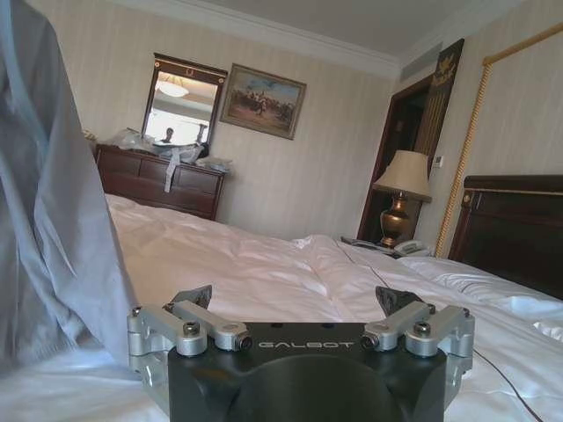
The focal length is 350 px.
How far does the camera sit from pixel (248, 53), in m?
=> 3.629 m
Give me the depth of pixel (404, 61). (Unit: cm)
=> 364.4 cm
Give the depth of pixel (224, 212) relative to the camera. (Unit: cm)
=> 378.0 cm
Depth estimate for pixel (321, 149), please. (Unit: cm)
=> 381.8 cm
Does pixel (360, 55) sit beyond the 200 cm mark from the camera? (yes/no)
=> yes
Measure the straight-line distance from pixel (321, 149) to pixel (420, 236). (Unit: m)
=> 1.597 m
